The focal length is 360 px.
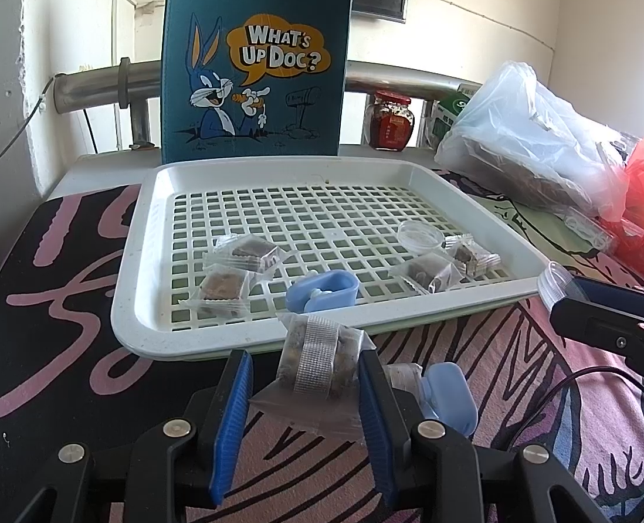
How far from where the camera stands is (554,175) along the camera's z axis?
438 mm

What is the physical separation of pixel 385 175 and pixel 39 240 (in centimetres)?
38.1

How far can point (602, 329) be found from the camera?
122mm

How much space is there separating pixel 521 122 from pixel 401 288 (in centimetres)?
38.9

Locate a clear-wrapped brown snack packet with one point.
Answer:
(319,364)

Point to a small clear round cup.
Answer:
(419,238)

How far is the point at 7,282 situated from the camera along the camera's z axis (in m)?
0.205

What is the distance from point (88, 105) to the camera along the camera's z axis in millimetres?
429

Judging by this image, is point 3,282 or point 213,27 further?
point 213,27

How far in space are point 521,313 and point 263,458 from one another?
0.729ft

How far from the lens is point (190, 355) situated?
0.151 meters

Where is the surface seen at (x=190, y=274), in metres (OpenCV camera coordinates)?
(-0.089, 0.008, 0.234)

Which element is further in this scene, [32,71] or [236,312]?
[32,71]

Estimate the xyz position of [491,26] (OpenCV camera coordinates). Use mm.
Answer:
(1043, -1415, 1660)

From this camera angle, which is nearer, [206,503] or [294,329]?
[206,503]

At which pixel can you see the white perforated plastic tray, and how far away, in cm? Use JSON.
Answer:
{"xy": [128, 320], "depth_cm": 15.9}

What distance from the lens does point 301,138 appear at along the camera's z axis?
0.498m

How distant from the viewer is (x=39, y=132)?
1.120 ft

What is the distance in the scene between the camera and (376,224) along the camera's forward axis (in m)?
0.327

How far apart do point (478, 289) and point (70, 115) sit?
0.630 meters
